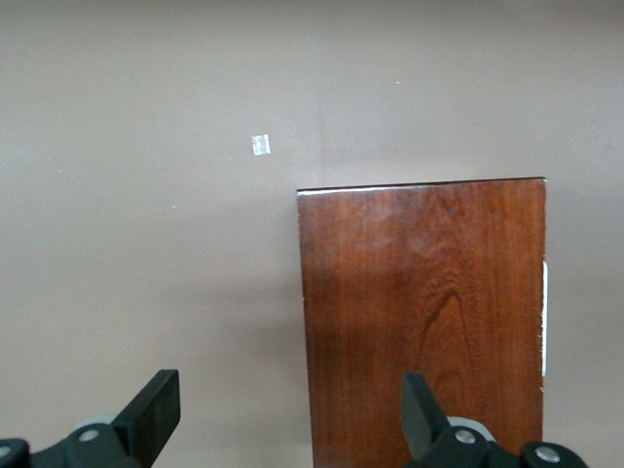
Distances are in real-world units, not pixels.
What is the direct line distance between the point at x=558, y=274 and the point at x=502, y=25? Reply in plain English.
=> It's about 15.7 in.
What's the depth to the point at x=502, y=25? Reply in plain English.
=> Depth: 22.2 in.
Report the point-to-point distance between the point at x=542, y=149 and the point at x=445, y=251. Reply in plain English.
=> Straight line: 13.2 in.
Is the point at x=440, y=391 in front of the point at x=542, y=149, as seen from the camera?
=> yes
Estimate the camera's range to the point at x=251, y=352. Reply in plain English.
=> Somewhere near 24.2 in.
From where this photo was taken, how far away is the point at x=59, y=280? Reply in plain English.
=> Maybe 23.5 in.
